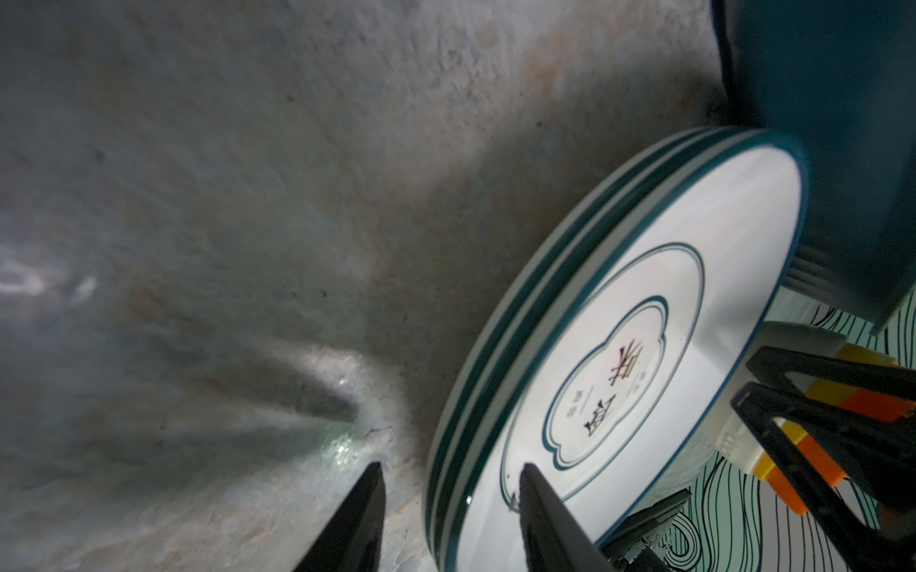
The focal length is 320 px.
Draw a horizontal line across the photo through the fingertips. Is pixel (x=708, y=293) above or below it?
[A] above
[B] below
A
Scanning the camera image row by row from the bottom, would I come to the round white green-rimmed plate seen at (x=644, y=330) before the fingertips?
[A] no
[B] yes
A
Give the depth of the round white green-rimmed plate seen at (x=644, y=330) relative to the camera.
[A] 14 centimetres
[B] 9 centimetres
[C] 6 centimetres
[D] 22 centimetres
A
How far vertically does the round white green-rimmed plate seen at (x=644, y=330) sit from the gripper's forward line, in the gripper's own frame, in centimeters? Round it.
1 centimetre up
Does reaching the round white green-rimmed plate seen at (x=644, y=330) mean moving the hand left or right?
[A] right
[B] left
A
